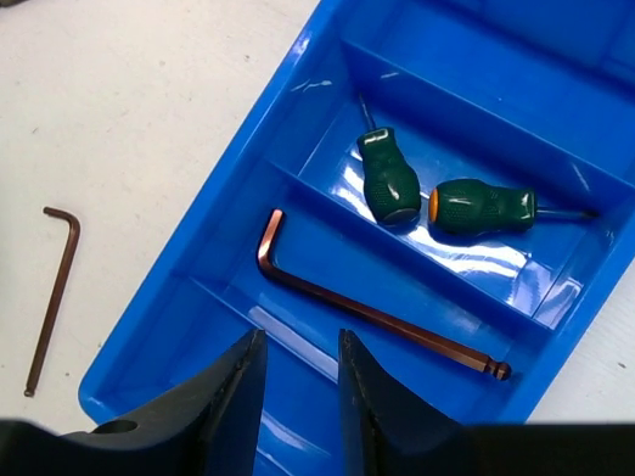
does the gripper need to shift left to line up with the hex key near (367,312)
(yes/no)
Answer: no
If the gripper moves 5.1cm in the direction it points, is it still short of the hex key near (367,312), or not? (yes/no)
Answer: yes
